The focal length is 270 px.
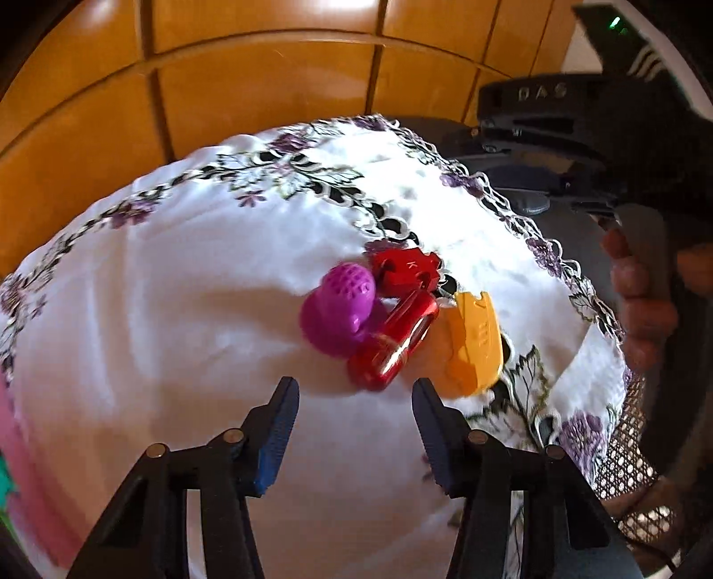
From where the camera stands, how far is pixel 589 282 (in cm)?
23.8

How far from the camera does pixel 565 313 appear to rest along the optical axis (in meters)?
0.202

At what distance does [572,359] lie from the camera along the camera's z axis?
173 mm

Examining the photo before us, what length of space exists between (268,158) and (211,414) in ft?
0.896

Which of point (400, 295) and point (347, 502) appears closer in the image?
point (347, 502)

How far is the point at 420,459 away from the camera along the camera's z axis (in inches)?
5.13

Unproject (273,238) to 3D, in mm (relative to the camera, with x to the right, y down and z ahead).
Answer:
(-65, -58, 206)

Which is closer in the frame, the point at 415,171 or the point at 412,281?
the point at 412,281

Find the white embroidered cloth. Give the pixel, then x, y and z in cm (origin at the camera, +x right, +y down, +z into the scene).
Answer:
(187,311), at (-11.3, 0.0, 16.1)

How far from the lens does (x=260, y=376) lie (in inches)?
5.79

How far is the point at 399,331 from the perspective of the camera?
0.147 meters

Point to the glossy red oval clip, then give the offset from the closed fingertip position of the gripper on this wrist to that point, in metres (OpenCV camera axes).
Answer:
(395, 343), offset (0.021, -0.018, 0.012)

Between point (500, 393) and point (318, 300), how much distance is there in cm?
12.9

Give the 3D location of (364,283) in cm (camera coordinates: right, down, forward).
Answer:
(0.5, -1.5, 14.5)

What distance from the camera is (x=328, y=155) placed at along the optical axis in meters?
0.286

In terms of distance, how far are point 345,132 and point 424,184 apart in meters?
0.154

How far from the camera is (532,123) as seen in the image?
72 mm

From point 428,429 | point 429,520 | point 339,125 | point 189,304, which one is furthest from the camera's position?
point 339,125

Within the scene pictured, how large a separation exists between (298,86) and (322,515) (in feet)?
1.713
